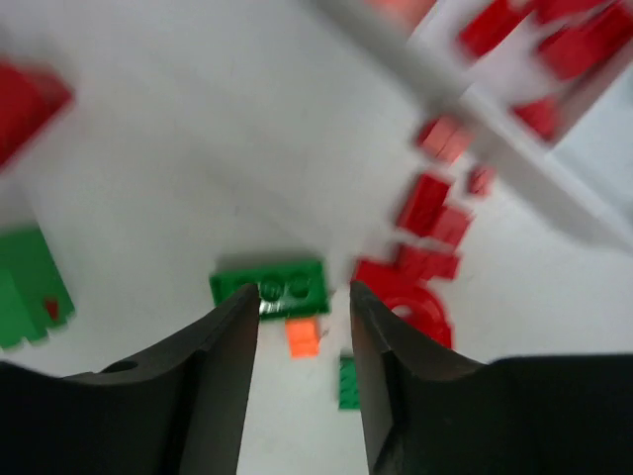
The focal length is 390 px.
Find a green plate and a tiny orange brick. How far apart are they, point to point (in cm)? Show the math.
Green plate: at (271, 286), depth ~ 22.3 cm
Tiny orange brick: at (305, 335), depth ~ 22.8 cm
Gap across the image ~ 3.5 cm
Depth gap = 22.8 - 22.3 = 0.5 cm
Straight-line distance = sqrt(gap across the image**2 + depth gap**2) = sqrt(3.5**2 + 0.5**2) = 3.5 cm
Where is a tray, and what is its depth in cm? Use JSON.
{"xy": [514, 149], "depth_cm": 20.9}
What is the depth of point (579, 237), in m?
0.223
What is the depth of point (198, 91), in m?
0.212
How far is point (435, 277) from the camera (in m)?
0.226
